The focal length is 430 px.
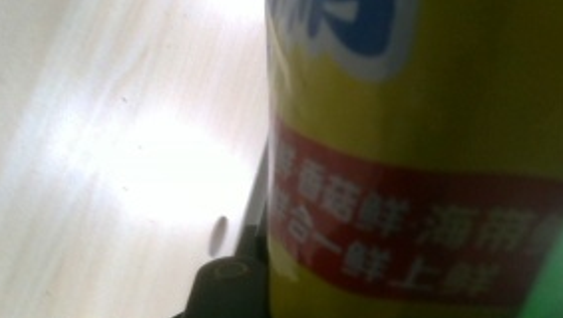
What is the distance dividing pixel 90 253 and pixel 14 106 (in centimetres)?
14.1

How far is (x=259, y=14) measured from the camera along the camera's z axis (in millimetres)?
479

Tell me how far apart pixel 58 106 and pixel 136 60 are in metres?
0.07

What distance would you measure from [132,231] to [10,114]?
0.18m

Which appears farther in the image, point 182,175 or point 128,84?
point 182,175

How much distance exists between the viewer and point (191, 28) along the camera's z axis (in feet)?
1.14

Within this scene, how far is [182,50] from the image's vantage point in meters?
0.35

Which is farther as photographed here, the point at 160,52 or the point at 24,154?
the point at 160,52

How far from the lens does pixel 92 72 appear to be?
0.26 metres

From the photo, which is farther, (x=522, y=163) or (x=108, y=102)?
(x=108, y=102)

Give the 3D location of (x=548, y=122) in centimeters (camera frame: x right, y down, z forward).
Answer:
(2.9, -0.4, 4.4)

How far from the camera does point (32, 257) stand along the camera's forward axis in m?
0.27

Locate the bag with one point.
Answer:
(458, 134)

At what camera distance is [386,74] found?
47mm

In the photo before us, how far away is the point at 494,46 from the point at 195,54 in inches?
13.69

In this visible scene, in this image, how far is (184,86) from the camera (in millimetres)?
369

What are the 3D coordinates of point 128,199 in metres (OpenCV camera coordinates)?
(-0.117, 0.032, 0.346)

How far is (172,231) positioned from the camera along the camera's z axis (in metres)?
0.45
